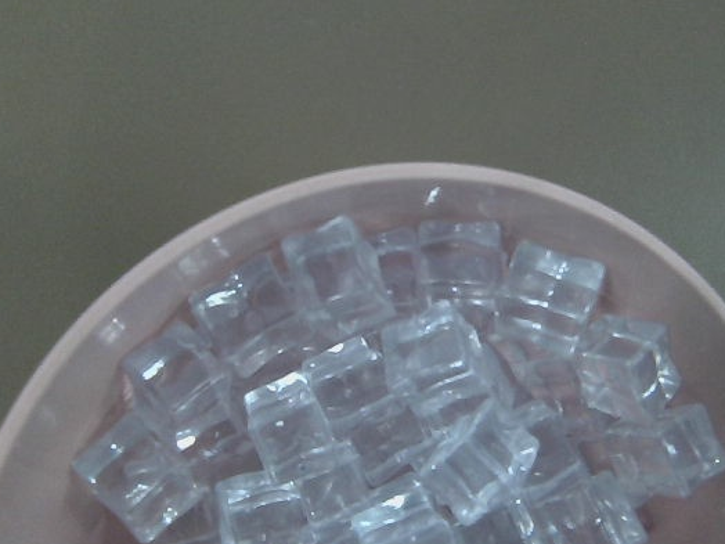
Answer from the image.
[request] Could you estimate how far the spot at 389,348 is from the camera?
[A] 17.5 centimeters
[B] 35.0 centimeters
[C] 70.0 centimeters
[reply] [A] 17.5 centimeters
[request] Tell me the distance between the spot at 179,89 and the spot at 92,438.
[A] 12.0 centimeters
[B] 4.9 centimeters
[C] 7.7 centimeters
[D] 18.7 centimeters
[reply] [A] 12.0 centimeters
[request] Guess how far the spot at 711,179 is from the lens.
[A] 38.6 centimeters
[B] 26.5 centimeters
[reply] [B] 26.5 centimeters
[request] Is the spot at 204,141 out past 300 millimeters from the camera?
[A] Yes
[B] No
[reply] [B] No
